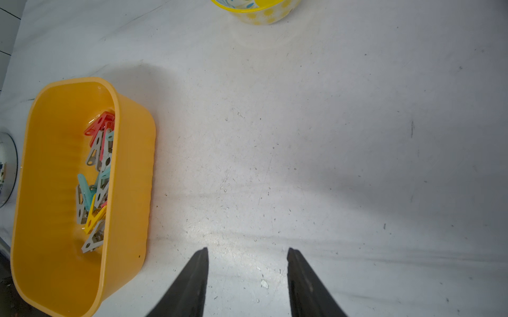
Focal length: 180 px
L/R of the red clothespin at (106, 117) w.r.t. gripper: left
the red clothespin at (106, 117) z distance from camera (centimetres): 26.7
